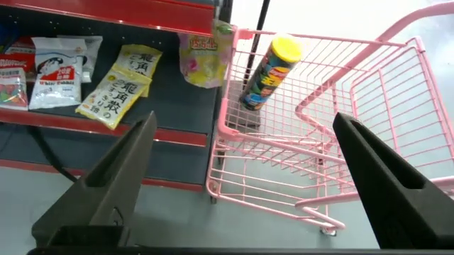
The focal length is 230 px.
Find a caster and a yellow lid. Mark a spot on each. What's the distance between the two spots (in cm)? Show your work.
Caster: pixel (331, 233), depth ~ 103.8 cm
Yellow lid: pixel (286, 45), depth ~ 44.7 cm
Difference in the image plane ~ 71.9 cm
Depth difference = 103.8 - 44.7 = 59.1 cm
Straight-line distance = sqrt(difference in the image plane**2 + depth difference**2) = sqrt(71.9**2 + 59.1**2) = 93.1 cm
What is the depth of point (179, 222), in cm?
104.5
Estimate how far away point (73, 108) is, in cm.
66.4
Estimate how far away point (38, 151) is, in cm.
100.0
